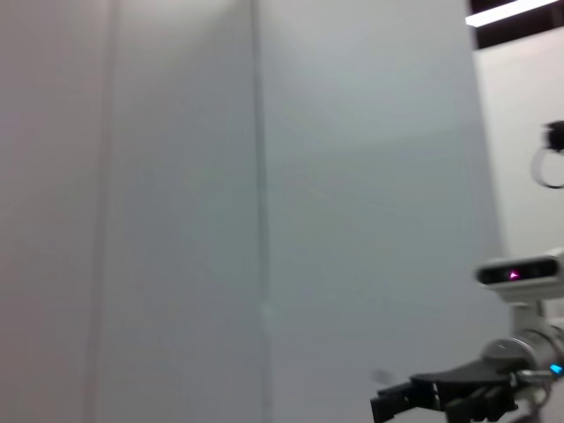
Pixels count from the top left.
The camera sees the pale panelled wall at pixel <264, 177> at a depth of 985 mm.
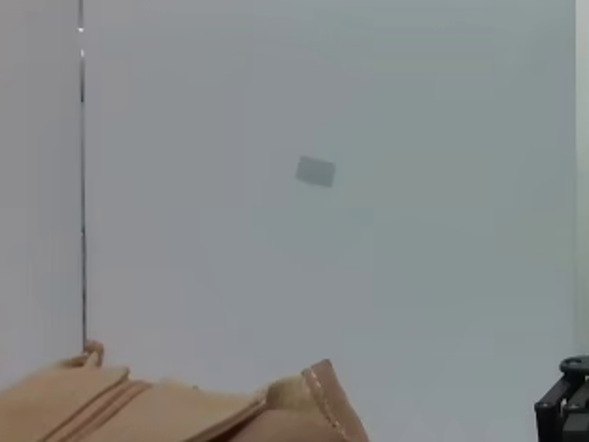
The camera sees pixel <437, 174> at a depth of 894 mm.
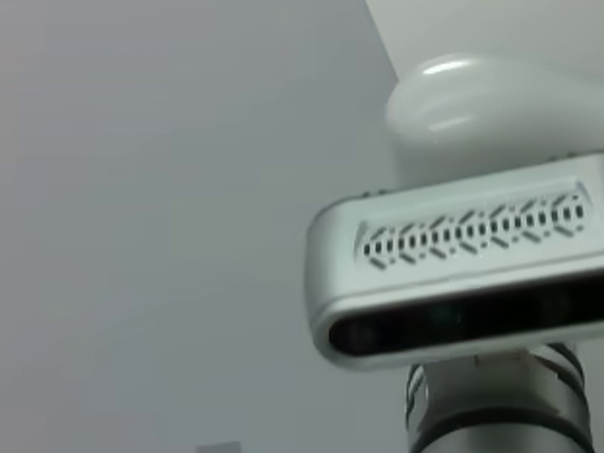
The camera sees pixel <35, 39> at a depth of 752 mm.
